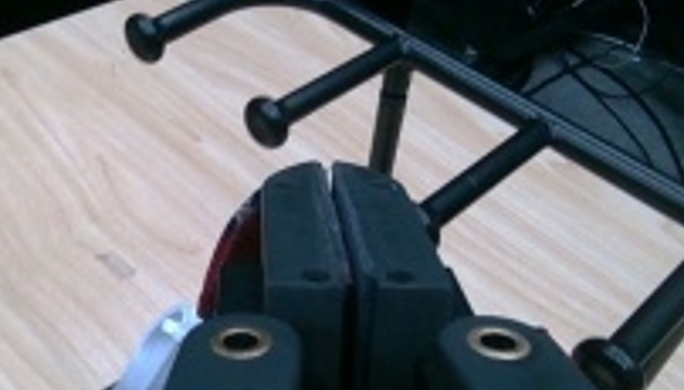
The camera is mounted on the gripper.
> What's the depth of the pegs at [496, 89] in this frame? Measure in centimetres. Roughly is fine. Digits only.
18
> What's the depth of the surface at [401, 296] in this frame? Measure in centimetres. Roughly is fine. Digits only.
8
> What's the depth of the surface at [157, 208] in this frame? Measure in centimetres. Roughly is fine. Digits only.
40
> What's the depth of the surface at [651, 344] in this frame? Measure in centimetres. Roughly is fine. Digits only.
13
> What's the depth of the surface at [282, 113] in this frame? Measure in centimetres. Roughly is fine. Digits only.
17
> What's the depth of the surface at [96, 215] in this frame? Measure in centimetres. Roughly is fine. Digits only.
39
